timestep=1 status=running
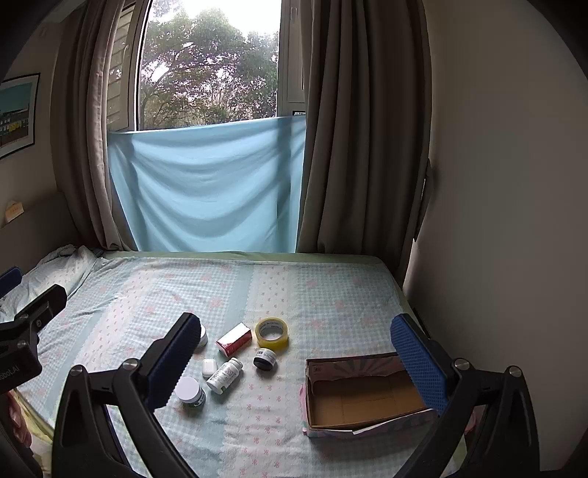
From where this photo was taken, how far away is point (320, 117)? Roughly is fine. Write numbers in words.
seventy-nine centimetres
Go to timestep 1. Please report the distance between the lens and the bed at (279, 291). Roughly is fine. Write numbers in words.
eighty-three centimetres
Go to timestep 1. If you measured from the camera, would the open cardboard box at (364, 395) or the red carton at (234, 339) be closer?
the open cardboard box
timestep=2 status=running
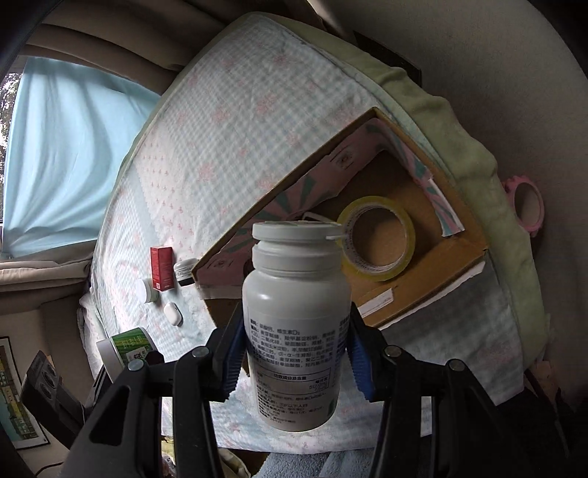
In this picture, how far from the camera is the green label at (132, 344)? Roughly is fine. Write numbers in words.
fourteen centimetres
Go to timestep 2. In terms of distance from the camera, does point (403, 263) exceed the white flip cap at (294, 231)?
yep
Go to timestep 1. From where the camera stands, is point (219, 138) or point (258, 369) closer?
point (258, 369)
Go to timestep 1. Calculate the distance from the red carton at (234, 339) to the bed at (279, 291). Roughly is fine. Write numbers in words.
twenty-eight centimetres
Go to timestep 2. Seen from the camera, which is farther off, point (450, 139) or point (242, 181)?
point (242, 181)
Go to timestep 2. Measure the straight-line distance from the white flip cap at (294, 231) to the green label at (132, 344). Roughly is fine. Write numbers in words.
eighteen centimetres
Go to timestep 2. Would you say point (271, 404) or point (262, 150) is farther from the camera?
point (262, 150)
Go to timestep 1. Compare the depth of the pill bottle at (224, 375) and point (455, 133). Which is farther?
point (455, 133)
